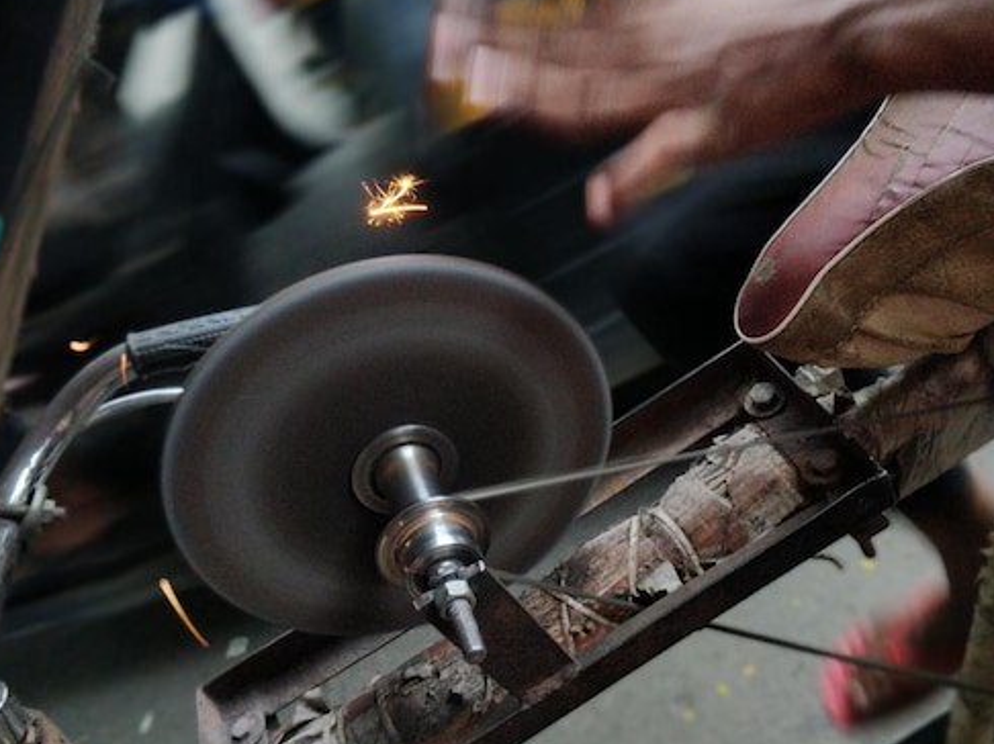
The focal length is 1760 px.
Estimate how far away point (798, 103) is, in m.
0.771
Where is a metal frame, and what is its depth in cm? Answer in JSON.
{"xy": [547, 685], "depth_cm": 86.6}
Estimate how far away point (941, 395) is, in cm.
94.8
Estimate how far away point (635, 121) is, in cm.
76.9
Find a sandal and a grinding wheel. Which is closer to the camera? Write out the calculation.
Sandal: at (894, 651), depth ≈ 142.1 cm
Grinding wheel: at (352, 395), depth ≈ 80.4 cm
Depths: 80.4 < 142.1
Closer to the camera: grinding wheel
